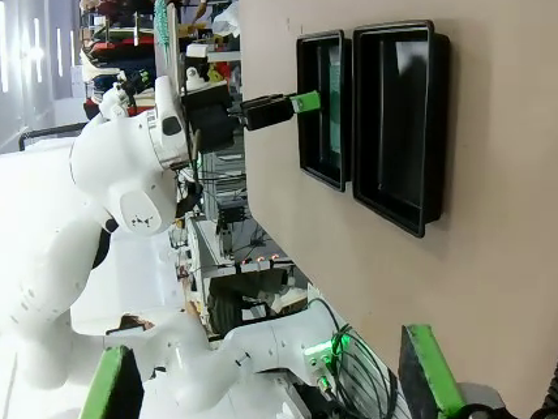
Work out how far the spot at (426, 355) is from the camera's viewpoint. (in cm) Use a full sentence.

The picture puts the spot at (426, 355) at a depth of 11.5 centimeters.

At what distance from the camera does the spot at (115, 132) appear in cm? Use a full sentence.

Judging by eye, the spot at (115, 132) is 59.0 centimeters from the camera.

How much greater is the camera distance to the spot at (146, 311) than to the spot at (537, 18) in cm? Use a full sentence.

The spot at (146, 311) sits deeper in the scene than the spot at (537, 18), by 253.5 centimeters.

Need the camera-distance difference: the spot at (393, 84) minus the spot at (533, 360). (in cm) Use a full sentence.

The difference in camera distance, the spot at (393, 84) minus the spot at (533, 360), is 14.8 centimeters.

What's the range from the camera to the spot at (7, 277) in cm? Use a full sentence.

Seen from the camera, the spot at (7, 277) lies at a depth of 392.7 centimeters.

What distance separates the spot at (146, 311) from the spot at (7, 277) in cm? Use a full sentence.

The actual distance between the spot at (146, 311) and the spot at (7, 277) is close to 207.6 centimeters.

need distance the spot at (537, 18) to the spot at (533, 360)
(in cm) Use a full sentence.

A straight line from the spot at (537, 18) to the spot at (533, 360) would be 25.4 centimeters long.

